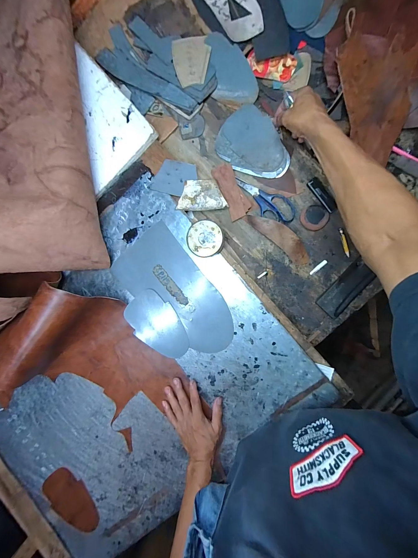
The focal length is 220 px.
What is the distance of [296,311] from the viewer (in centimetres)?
47.8

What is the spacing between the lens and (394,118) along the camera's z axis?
0.43 meters

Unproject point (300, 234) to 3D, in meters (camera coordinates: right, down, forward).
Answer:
(0.200, -0.097, 0.476)

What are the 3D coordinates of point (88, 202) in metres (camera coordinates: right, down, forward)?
(-0.241, -0.155, 0.450)

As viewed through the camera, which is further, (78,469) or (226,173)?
(78,469)

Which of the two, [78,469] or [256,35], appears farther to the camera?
[78,469]

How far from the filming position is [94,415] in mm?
543

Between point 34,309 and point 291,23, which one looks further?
point 291,23

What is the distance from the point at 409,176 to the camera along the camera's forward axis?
45.7cm

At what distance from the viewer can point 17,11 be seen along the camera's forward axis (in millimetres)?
396

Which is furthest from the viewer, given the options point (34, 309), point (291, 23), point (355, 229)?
point (291, 23)

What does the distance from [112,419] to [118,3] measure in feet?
3.10

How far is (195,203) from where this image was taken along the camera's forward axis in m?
0.48

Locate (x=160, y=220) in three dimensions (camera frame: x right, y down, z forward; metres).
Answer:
(-0.108, -0.132, 0.501)

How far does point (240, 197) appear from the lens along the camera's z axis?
0.48 meters

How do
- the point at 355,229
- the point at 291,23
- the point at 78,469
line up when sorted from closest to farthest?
the point at 355,229 < the point at 291,23 < the point at 78,469

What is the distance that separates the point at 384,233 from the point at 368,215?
0.107ft

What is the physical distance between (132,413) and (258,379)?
0.31m

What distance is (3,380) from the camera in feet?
1.39

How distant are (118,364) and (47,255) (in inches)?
11.02

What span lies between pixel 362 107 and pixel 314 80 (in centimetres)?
12.3

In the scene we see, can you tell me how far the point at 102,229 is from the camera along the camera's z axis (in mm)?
516

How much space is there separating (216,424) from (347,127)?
2.254 ft
